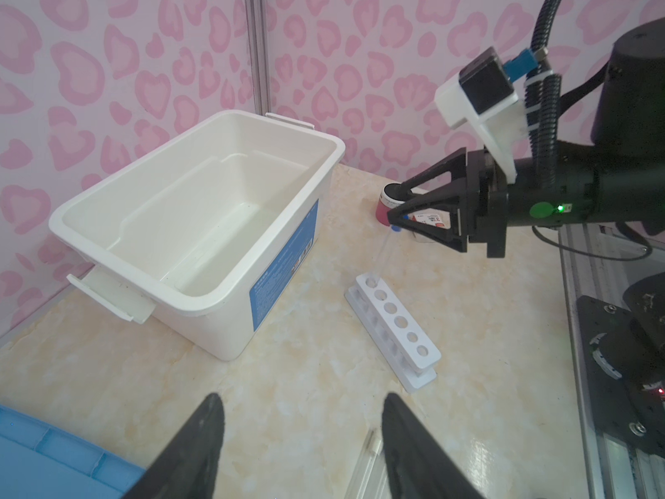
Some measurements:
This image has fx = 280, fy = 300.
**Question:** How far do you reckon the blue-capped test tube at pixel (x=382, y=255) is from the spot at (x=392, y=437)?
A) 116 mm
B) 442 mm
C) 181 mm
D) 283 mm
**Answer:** B

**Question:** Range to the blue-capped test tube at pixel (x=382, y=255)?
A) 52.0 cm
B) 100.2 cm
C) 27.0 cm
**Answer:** A

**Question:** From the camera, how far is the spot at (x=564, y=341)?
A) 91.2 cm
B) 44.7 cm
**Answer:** B

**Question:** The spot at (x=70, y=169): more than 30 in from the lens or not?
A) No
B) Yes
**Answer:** A

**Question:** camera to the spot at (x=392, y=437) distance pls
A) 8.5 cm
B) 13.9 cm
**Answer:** A

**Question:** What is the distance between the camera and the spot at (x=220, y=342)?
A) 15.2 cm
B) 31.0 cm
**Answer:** B

